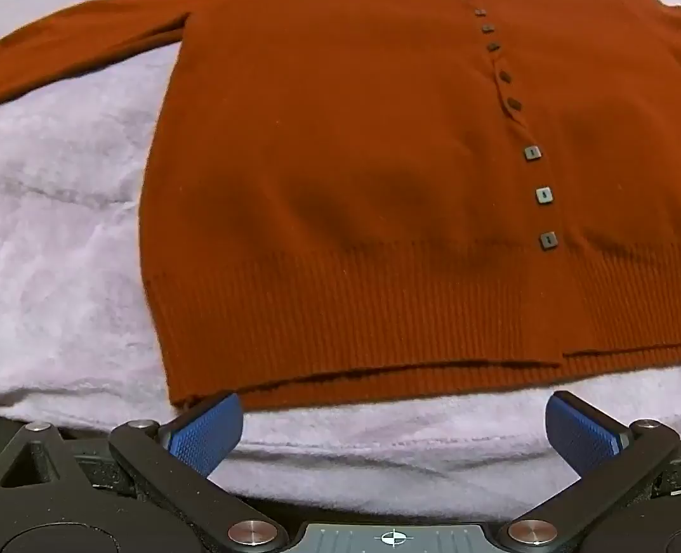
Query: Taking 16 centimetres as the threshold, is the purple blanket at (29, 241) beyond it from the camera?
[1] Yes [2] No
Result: 1
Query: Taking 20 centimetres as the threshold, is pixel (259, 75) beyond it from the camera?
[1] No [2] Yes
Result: 2
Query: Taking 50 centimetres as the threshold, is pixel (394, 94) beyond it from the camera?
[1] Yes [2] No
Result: 2
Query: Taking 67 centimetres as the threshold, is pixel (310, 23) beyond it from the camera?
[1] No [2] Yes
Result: 1
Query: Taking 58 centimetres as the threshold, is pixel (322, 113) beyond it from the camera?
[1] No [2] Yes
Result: 1
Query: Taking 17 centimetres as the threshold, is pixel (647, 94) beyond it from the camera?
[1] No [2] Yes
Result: 2
